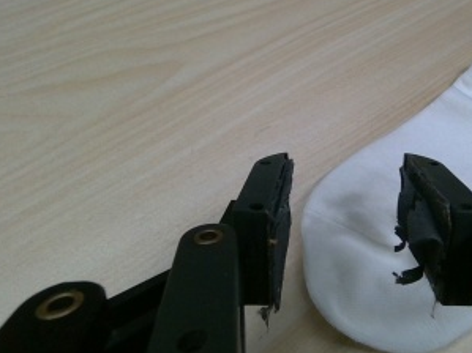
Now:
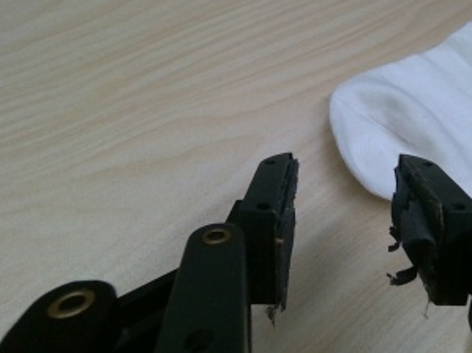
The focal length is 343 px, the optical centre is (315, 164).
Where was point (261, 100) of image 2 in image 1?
[185, 35]
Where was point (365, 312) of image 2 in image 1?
hidden
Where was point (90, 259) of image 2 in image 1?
[23, 150]
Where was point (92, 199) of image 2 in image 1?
[28, 108]
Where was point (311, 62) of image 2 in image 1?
[234, 7]
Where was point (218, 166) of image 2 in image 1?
[141, 84]
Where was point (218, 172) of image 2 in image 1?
[141, 88]
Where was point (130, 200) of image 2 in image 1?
[61, 109]
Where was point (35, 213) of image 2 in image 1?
out of view
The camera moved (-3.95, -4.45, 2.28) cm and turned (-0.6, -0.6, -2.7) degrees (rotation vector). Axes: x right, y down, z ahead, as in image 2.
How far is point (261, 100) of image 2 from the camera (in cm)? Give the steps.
Match in image 1: (185, 35)
Lens distortion: small
Corrected for the turn = (185, 35) rotated by (0.6, 0.6, 2.7) degrees = (195, 25)
Disparity in y = 25 − 100 = -75 px
Pixels from centre = 25 − 164 = -139 px
Depth = (focal length × move down − pixels from centre × move ahead) / disparity = (343 × (-4.45) − (-139) × 2.28) / (-75) = (-1526.35 − (-316.92)) / (-75) = -1209.43 / (-75) = 16.1 cm
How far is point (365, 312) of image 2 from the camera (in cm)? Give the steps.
Match in image 1: hidden, so can't triangulate
Depth ≈ 11.7 cm
